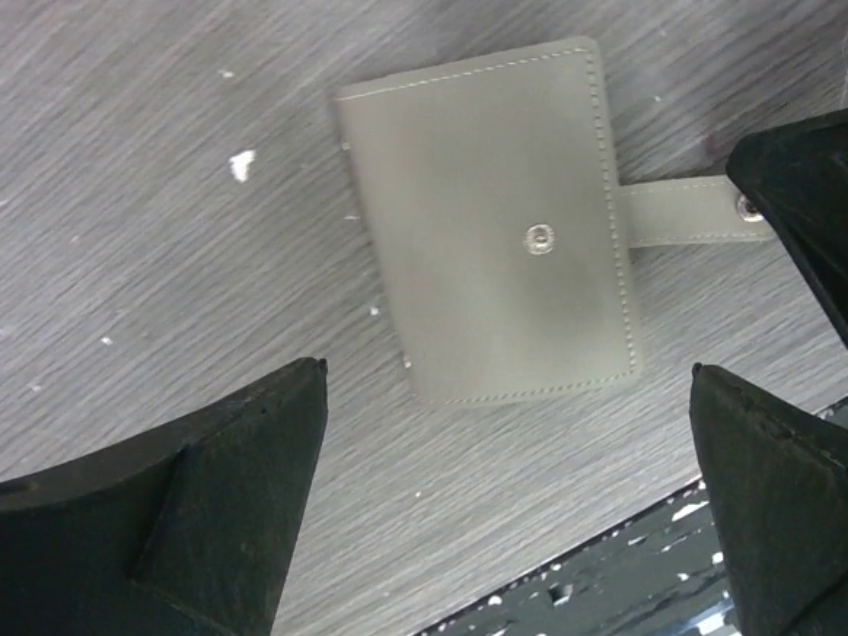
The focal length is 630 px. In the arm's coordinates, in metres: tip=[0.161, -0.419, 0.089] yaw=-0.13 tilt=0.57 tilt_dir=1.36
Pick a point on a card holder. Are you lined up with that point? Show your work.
Card holder: at (499, 258)
Spot straight below the gripper: (501, 313)
Offset right in the picture ≈ 0.000 m
Offset up in the picture ≈ 0.018 m
Picture right, in the arm's axes = (cos(yaw), sin(yaw)) = (cos(-0.13), sin(-0.13)) = (0.992, -0.130)
Picture up, in the arm's axes = (-sin(yaw), cos(yaw)) = (0.130, 0.992)
Move = offset right × picture right + offset up × picture up = 0.000 × (0.992, -0.130) + 0.018 × (0.130, 0.992) = (0.002, 0.018) m
New position = tip + move = (0.161, -0.419) + (0.002, 0.018) = (0.163, -0.401) m
Length of the move = √(0.002² + 0.018²) = 0.018 m
Lined up (within 0.02 m)? 0.018 < 0.02, so yes
